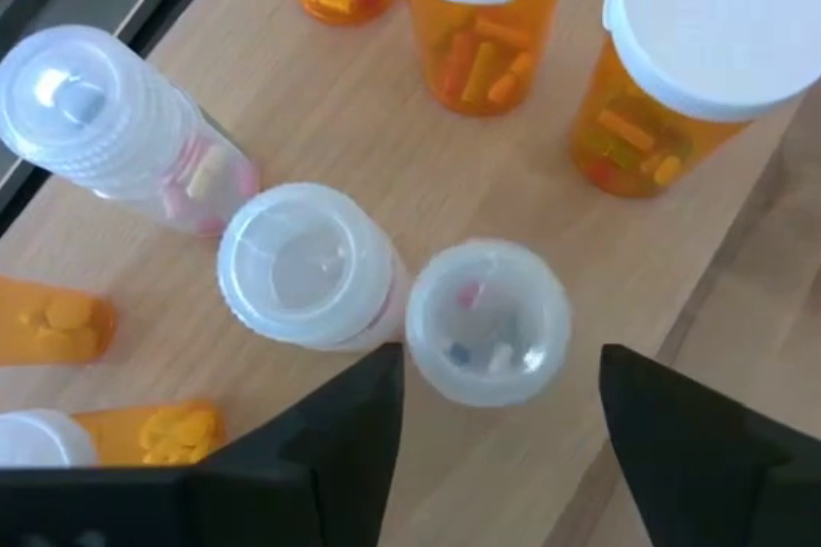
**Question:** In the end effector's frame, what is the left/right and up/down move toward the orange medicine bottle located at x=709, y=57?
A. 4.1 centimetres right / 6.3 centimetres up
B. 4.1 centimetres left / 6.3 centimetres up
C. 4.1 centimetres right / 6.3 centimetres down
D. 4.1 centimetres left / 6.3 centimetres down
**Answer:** A.

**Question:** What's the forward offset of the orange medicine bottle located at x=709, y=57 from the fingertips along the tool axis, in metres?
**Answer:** 0.015 metres

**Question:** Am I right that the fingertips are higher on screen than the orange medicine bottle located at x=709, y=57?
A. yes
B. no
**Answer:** B.

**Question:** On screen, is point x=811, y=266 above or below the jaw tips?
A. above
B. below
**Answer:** A.

